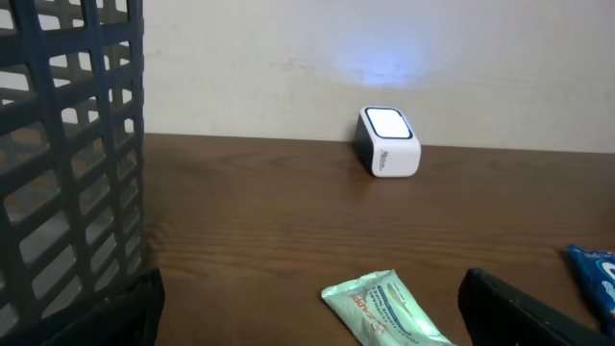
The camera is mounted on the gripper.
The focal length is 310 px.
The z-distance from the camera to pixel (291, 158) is 562 mm.
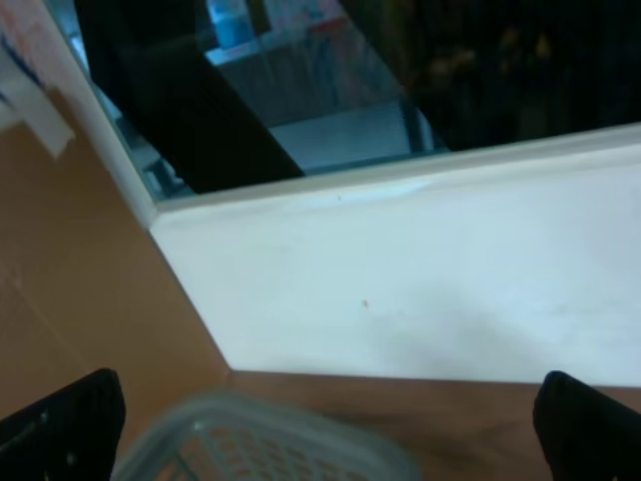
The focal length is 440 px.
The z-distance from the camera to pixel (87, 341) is 625 mm.
